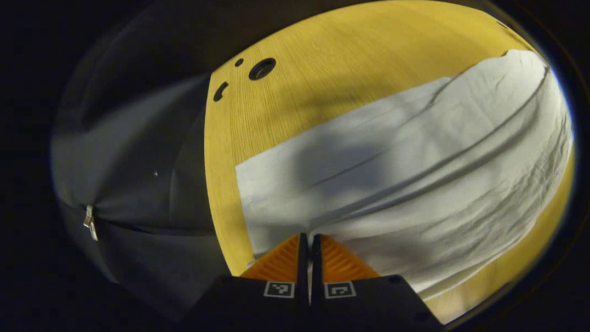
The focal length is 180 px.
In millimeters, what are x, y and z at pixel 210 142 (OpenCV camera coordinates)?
(-138, -41, 259)

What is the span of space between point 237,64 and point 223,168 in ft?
0.85

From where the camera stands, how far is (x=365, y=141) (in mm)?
138

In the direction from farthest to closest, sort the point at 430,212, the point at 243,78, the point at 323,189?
the point at 243,78 → the point at 323,189 → the point at 430,212

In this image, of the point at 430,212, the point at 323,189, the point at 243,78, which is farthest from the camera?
the point at 243,78

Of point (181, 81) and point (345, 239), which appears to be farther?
point (181, 81)

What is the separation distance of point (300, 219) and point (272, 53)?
12.10 inches

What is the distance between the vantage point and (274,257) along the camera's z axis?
10.1 centimetres

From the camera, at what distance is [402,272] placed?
3.63 inches

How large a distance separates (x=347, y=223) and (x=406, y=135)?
9.3 cm

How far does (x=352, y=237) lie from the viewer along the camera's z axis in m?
0.12

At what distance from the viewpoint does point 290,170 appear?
166 millimetres

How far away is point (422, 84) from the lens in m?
0.12

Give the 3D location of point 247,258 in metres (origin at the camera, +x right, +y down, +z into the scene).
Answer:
(-0.056, 0.120, 0.171)

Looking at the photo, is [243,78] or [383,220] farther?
[243,78]

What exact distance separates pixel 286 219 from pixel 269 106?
0.16 m

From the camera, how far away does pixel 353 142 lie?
0.14m

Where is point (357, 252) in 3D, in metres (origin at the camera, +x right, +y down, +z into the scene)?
(0.047, 0.078, 0.115)

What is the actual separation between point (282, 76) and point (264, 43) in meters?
0.17

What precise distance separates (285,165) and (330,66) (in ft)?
0.50

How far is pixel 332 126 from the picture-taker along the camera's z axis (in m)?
0.16

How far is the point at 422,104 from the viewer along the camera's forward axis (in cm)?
11.8
